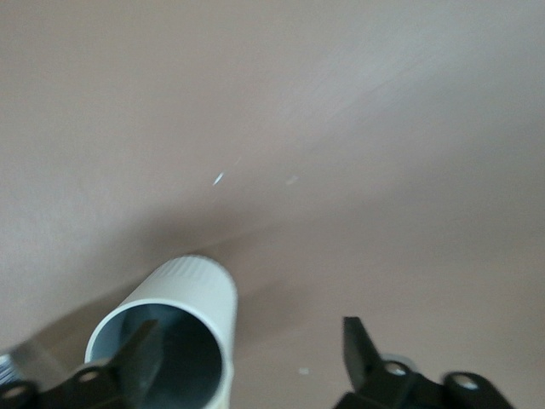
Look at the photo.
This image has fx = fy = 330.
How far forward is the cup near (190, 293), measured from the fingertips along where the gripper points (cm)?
About 3.6 cm along the axis.
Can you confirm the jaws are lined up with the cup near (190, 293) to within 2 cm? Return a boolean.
False
